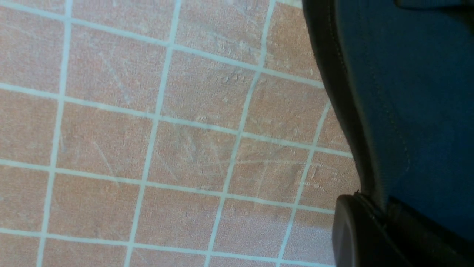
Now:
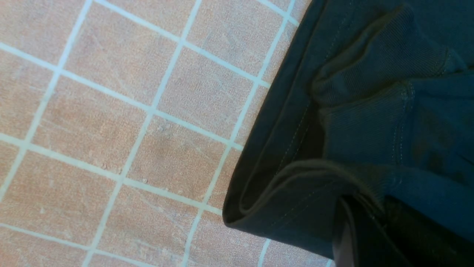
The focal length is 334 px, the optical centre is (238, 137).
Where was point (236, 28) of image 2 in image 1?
out of view
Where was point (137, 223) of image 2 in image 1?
[209, 19]
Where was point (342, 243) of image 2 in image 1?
on the gripper
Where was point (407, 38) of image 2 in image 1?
out of view
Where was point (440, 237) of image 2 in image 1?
on the gripper
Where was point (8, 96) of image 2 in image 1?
out of view
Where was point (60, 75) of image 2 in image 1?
out of view
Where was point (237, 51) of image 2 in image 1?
out of view
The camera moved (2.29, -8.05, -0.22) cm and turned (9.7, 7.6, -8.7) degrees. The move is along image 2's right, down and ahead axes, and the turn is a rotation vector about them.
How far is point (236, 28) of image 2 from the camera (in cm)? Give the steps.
Match in image 1: out of view, so can't triangulate
Estimated depth ≈ 18.2 cm
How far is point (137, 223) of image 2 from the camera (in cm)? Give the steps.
Match in image 1: (209, 19)
Lens distortion: small
With the camera's turn undone = (209, 19) rotated by (-9.7, -7.6, 8.7) degrees = (180, 72)
Disparity in y = 72 - 223 = -151 px
Pixels from centre = 72 - 137 = -65 px
Depth = (focal length * move down - pixels from centre * move ahead) / disparity = (334 * (-8.05) - (-65) * (-0.22)) / (-151) = (-2688.7 - 14.3) / (-151) = -2703 / (-151) = 17.9 cm
